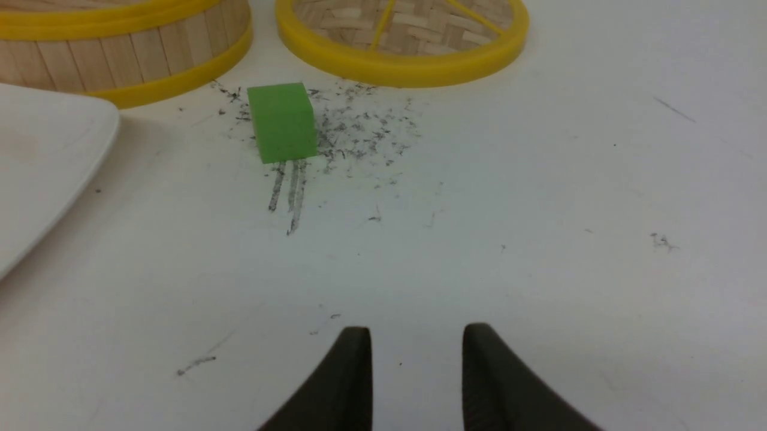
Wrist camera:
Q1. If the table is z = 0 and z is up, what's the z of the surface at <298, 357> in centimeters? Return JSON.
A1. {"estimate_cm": 0}

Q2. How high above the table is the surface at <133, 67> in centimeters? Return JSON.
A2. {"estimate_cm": 3}

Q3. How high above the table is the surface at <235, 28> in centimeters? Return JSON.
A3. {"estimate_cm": 3}

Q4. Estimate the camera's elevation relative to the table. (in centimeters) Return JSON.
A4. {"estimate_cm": 21}

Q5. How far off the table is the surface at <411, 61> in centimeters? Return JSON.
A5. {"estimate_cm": 2}

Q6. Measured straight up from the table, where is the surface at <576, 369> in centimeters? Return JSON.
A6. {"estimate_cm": 0}

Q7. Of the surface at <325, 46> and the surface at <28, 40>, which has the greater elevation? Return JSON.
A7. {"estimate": "surface at <28, 40>"}

